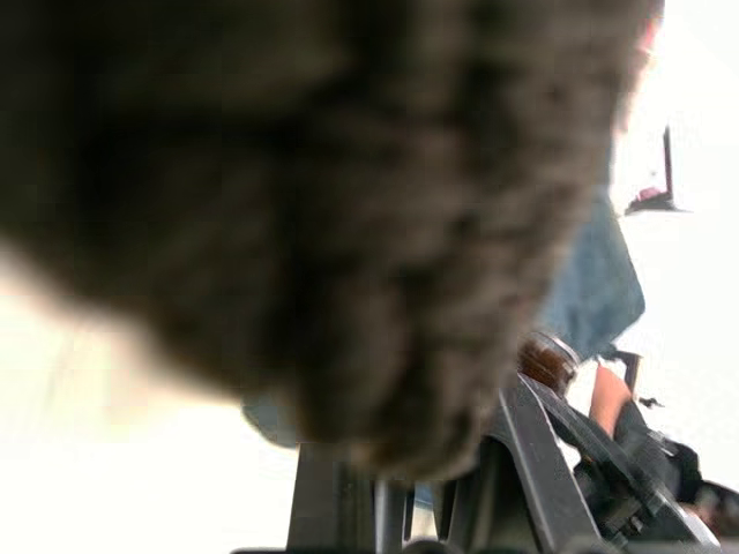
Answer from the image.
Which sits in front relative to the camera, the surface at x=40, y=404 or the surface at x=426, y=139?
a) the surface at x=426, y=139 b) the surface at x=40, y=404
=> a
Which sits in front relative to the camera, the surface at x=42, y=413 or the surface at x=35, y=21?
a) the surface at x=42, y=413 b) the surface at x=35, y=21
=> b
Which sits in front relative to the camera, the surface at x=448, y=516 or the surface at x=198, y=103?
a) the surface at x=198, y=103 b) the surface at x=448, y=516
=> a
